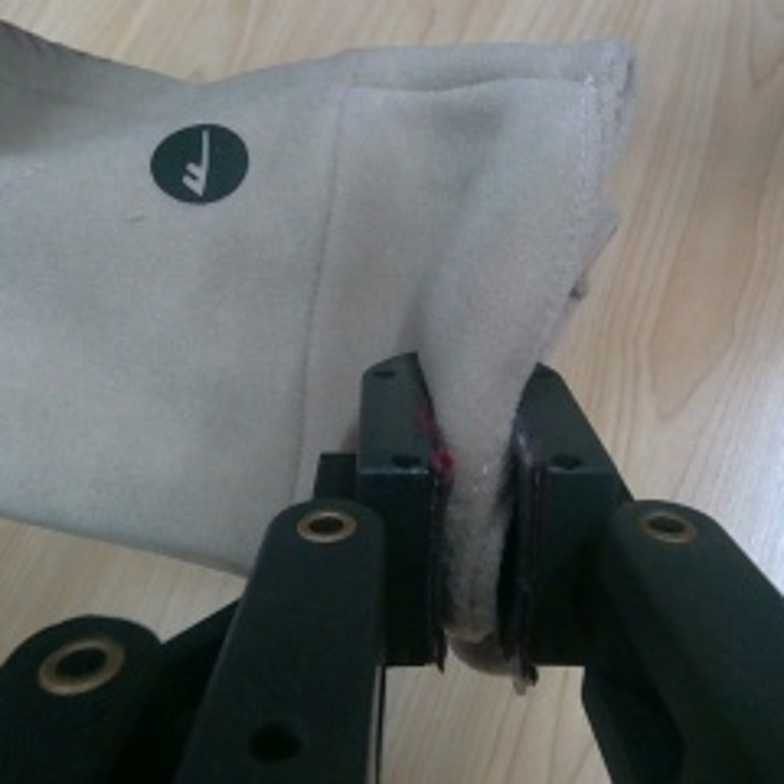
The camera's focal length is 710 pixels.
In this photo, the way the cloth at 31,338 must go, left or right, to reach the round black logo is right.
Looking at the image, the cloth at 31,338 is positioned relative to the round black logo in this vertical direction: down.
